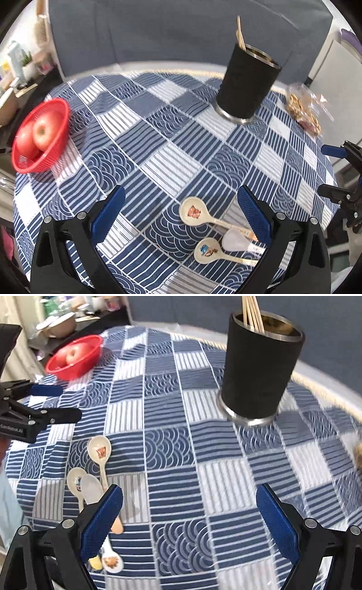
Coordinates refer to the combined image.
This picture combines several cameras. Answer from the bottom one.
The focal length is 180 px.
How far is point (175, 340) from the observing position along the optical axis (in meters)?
0.45

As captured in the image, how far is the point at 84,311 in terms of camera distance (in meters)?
0.54

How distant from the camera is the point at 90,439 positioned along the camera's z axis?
0.969ft

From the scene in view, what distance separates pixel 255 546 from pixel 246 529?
0.03 metres

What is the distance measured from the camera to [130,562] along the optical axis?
7.55 inches

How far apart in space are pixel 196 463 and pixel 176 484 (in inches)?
1.65

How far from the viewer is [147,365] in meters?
0.40

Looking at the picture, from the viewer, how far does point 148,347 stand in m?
0.44

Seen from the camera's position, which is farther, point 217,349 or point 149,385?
point 217,349

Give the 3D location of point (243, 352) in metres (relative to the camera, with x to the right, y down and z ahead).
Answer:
(0.076, -0.112, 0.193)

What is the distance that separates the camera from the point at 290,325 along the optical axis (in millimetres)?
185

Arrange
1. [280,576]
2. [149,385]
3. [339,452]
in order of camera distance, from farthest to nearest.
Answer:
1. [149,385]
2. [339,452]
3. [280,576]

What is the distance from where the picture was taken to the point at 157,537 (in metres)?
0.21

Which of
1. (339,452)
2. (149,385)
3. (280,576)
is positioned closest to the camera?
(280,576)

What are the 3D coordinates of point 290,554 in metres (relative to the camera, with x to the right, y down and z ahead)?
(0.049, 0.052, 0.059)

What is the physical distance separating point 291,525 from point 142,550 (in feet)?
0.64

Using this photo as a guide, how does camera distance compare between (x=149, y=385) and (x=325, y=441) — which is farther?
(x=149, y=385)

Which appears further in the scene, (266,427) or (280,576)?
(266,427)

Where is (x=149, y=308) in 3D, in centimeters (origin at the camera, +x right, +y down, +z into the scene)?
(-12.0, -48.5, 51.4)

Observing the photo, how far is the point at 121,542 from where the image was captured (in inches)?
8.14

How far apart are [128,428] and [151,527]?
16.7 cm

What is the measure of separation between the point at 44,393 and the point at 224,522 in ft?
1.03

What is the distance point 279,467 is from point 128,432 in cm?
24.9
